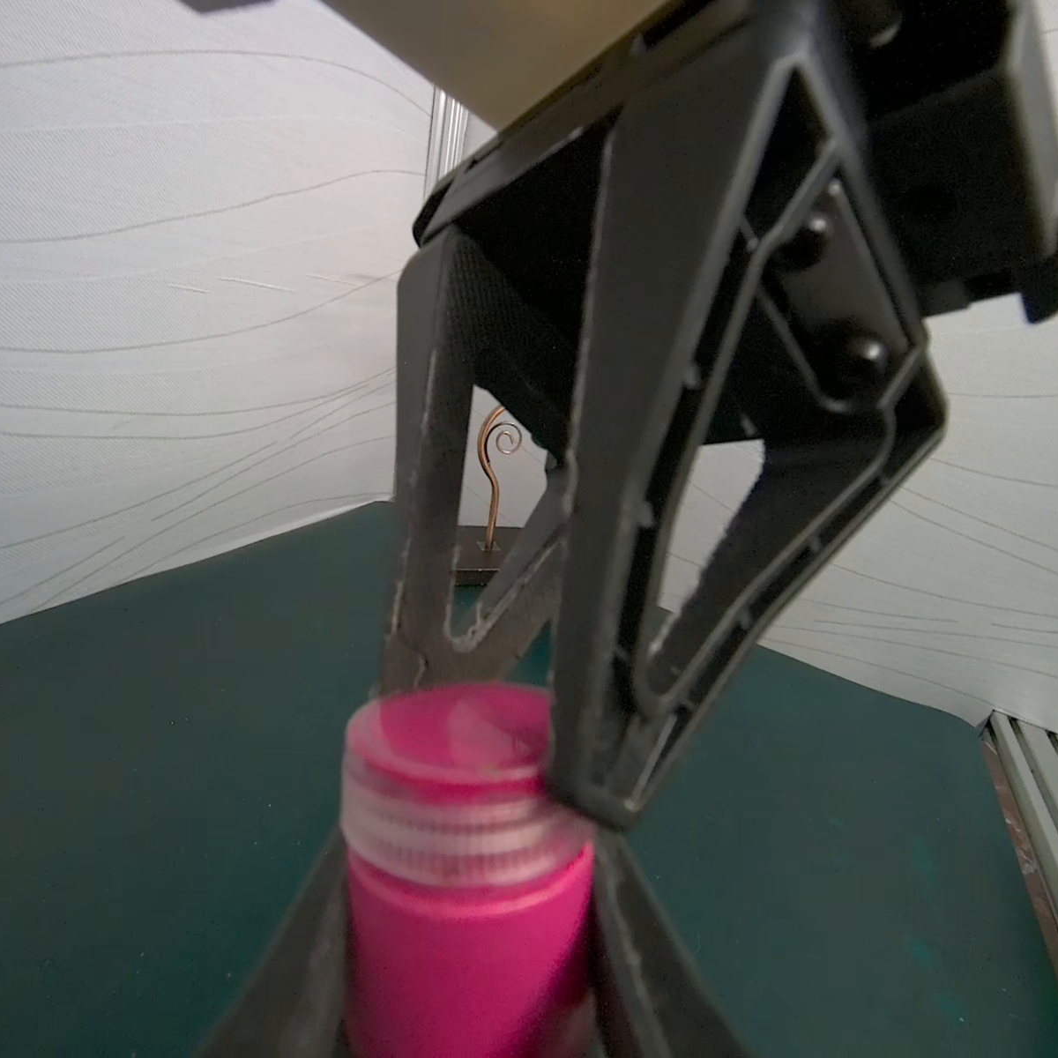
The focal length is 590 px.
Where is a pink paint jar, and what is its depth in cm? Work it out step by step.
Location: (467, 944)
Edge pixels: (347, 869), (593, 869)
Apparent span = 593 - 347 = 246 px
True span ≈ 3.2 cm
Depth = focal length * true span / apparent span = 590 * 3.2 / 246 = 7.7 cm
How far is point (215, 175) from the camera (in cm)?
52.8
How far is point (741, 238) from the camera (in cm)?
7.4
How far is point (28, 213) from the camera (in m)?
0.419
